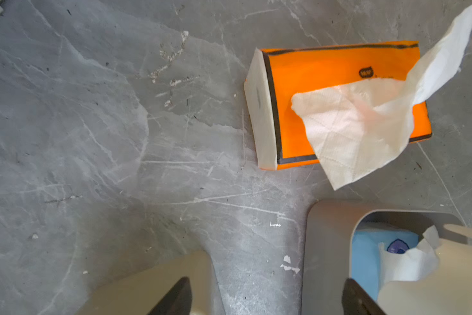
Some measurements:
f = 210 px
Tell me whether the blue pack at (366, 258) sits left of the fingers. No.
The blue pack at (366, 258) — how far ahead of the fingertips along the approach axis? The approach-axis offset between the TCP and the blue pack at (366, 258) is 78mm.
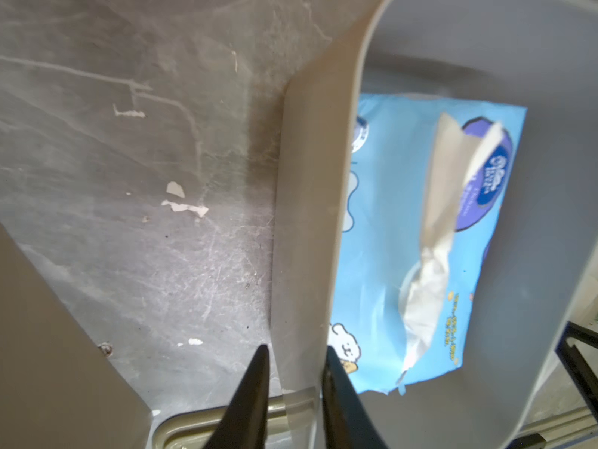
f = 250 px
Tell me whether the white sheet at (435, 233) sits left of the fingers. No.
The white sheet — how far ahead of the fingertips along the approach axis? The approach-axis offset between the TCP and the white sheet is 23mm.
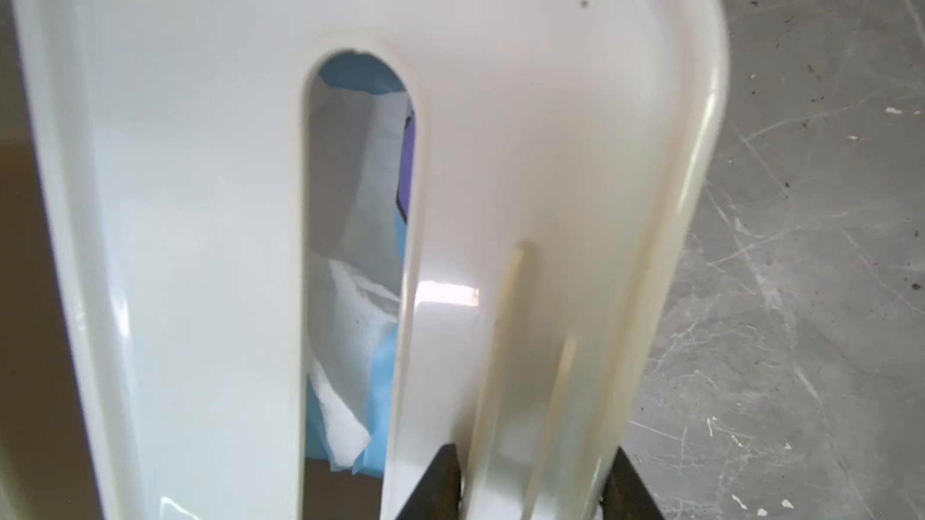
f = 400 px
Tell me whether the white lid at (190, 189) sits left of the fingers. Yes.
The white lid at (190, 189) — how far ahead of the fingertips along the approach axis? The approach-axis offset between the TCP and the white lid at (190, 189) is 20mm.
